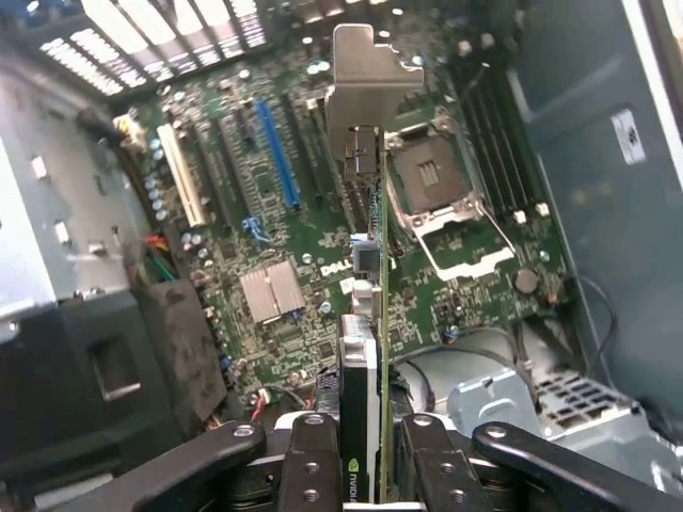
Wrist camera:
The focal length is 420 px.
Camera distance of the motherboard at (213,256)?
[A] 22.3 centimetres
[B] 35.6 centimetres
[B] 35.6 centimetres
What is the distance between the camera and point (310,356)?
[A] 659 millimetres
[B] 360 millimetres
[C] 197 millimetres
[B] 360 millimetres
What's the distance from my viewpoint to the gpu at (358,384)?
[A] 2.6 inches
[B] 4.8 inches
[B] 4.8 inches
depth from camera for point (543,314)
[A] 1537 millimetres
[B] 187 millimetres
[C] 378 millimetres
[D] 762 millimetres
[C] 378 millimetres
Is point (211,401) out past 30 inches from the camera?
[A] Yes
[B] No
[B] No
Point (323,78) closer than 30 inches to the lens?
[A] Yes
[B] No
[A] Yes
